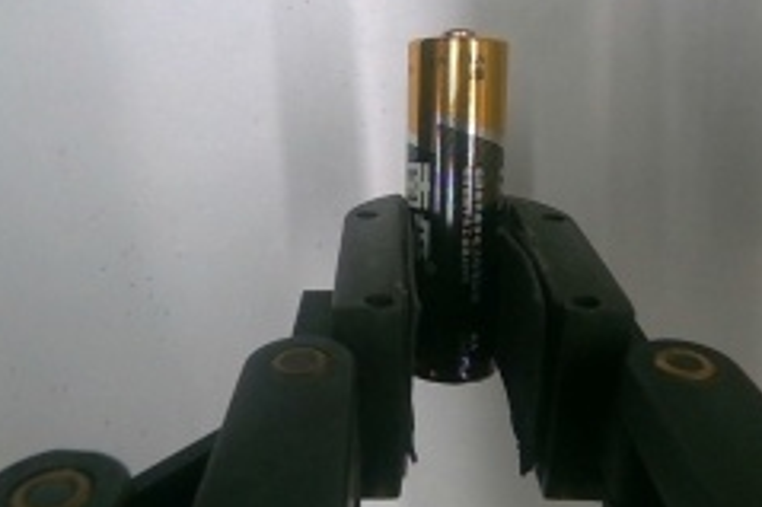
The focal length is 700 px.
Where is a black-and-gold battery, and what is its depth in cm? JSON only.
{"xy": [457, 62], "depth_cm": 8.0}
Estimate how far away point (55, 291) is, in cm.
14.5
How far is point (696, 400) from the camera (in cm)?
6.5
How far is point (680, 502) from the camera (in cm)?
5.7
